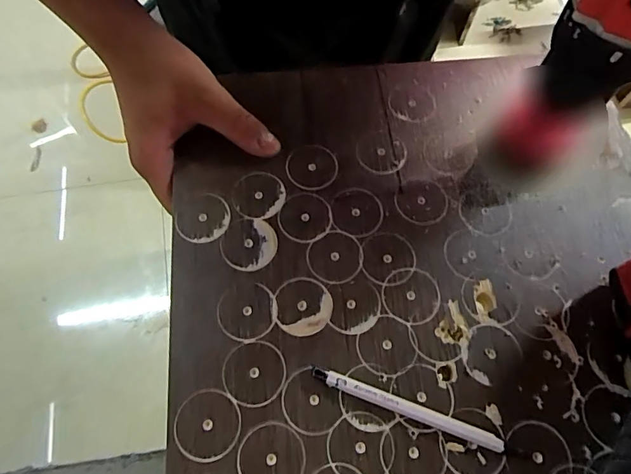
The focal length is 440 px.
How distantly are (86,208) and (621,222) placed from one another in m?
1.262

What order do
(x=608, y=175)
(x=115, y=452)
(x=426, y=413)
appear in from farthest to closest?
(x=115, y=452) → (x=608, y=175) → (x=426, y=413)

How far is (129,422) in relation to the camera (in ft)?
3.418

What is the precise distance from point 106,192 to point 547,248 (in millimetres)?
1182

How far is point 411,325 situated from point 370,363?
0.033 metres

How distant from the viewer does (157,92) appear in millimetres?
279

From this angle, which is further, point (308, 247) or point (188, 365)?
point (308, 247)

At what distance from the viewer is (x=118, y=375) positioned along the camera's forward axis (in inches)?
41.96

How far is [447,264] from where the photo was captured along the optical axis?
275mm

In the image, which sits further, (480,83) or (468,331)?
(480,83)

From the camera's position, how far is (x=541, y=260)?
27.8 cm

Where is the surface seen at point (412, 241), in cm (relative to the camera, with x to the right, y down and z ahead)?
(6.2, 0.3, 28.1)

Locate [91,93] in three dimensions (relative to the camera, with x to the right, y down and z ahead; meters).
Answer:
(-0.538, -0.344, 1.065)

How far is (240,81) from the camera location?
0.326 m

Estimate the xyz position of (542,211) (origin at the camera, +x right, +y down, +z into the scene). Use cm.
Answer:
(14.9, -1.7, 29.2)

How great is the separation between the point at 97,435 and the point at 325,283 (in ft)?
3.218

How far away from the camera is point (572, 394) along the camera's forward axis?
9.67 inches

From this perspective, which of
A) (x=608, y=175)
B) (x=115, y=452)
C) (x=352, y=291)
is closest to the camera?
(x=352, y=291)

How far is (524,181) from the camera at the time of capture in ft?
0.984

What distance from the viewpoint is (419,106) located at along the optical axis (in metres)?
0.323

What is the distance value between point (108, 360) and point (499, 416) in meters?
1.033

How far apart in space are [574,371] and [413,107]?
20.0 cm

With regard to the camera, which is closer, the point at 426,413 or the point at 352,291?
the point at 426,413
